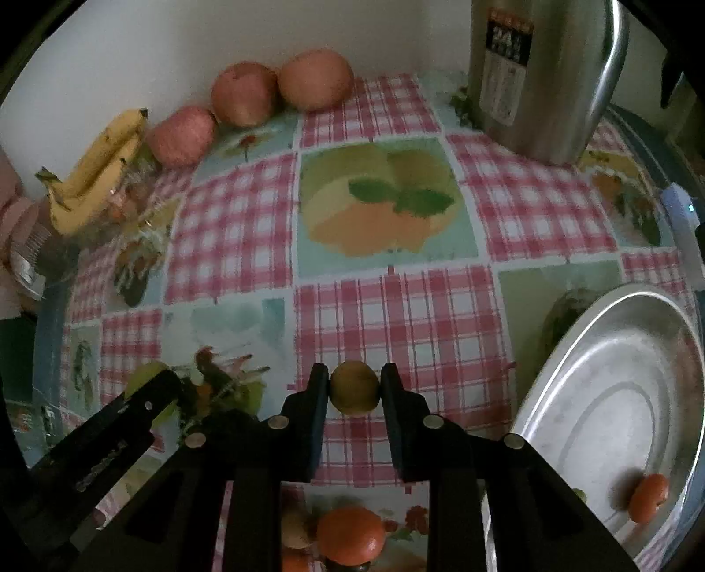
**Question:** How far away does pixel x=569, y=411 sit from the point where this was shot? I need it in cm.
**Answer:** 11.2 cm.

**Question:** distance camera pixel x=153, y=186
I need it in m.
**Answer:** 0.249 m.

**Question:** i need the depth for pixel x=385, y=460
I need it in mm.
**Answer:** 130 mm.

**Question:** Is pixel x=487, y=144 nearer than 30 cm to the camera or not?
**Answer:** Yep.

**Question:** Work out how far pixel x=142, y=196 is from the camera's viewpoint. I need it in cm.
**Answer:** 23.4 cm.

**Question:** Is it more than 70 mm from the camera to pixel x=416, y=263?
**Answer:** Yep.

